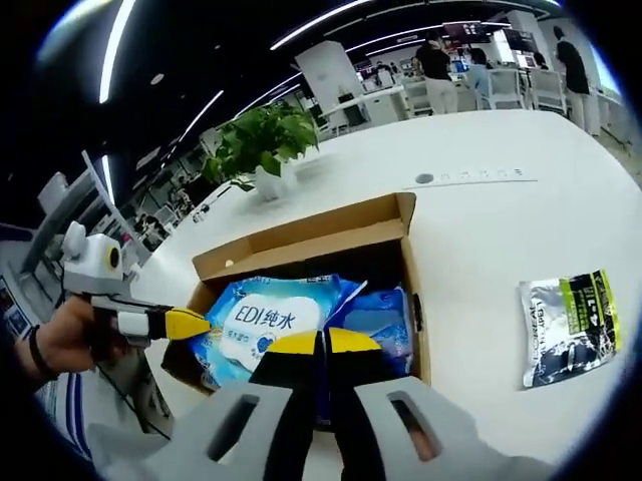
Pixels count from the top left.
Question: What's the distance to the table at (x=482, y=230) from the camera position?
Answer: 0.232 metres.

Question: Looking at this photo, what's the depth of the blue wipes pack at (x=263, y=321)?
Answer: 0.155 metres.

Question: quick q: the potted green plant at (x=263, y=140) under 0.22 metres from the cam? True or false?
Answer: False.

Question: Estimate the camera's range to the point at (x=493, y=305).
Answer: 0.159 metres.

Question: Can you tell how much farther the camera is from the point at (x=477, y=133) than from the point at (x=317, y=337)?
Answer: 0.334 metres.

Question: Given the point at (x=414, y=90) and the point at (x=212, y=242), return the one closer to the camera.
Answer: The point at (x=212, y=242).

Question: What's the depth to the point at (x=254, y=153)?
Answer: 0.523 metres.

